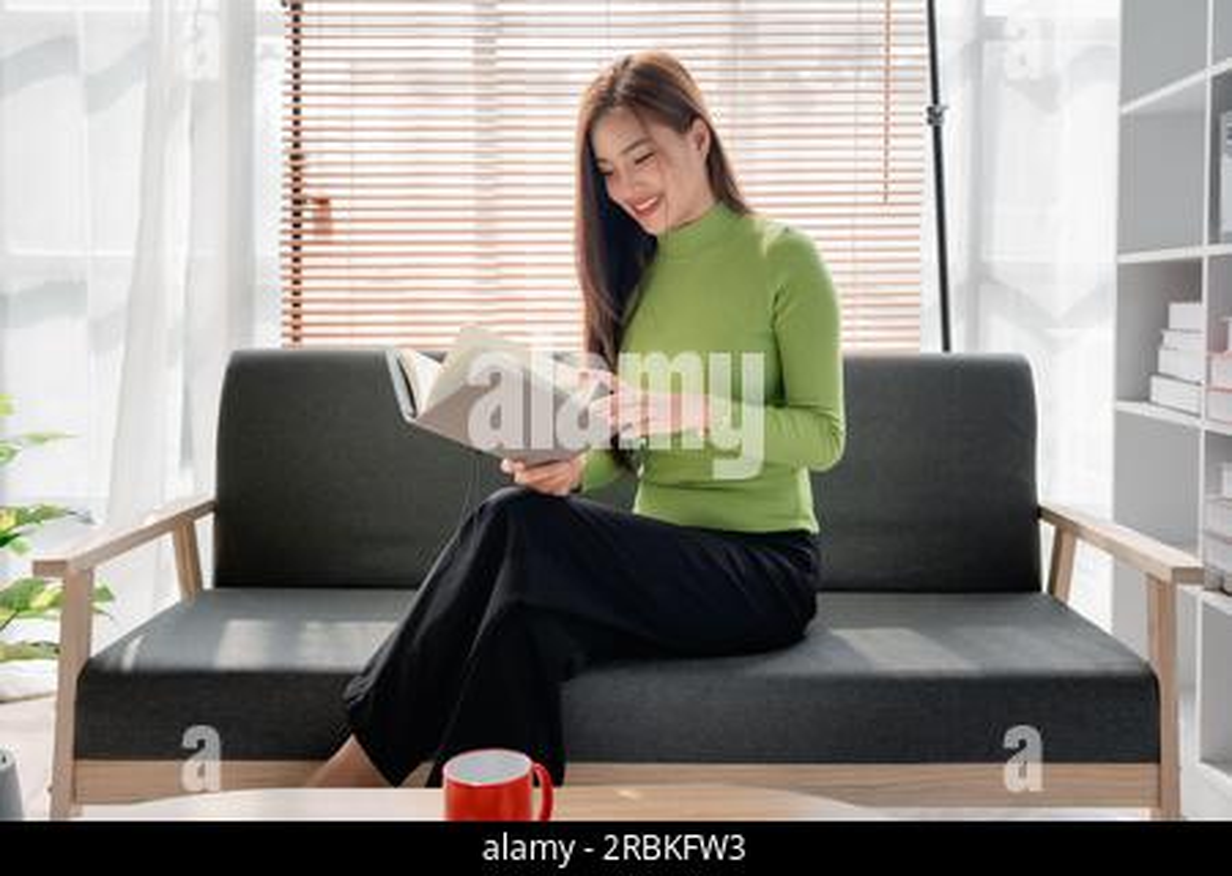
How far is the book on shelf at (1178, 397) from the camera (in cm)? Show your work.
Endpoints: (1149, 388), (1202, 401)
Actual span ≈ 10.2 cm
Span in pixels = sqrt((1202 - 1149)^2 + (401 - 388)^2) = 55 px
Focal length ≈ 1260 px
Depth = focal length * actual span / span in pixels = 1260 * 10.2 / 55 = 233.7 cm
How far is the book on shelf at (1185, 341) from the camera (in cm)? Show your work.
Endpoints: (1161, 339), (1204, 341)
Actual span ≈ 8.1 cm
Span in pixels = sqrt((1204 - 1161)^2 + (341 - 339)^2) = 43 px
Depth = focal length * actual span / span in pixels = 1260 * 8.1 / 43 = 237.3 cm
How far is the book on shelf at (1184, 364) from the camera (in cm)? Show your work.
Endpoints: (1156, 364), (1205, 364)
Actual span ≈ 9.1 cm
Span in pixels = 1205 - 1156 = 49 px
Depth = focal length * actual span / span in pixels = 1260 * 9.1 / 49 = 234.0 cm
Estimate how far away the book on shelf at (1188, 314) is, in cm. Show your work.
Endpoints: (1167, 316), (1204, 316)
Actual span ≈ 6.9 cm
Span in pixels = 1204 - 1167 = 37 px
Depth = focal length * actual span / span in pixels = 1260 * 6.9 / 37 = 235.0 cm
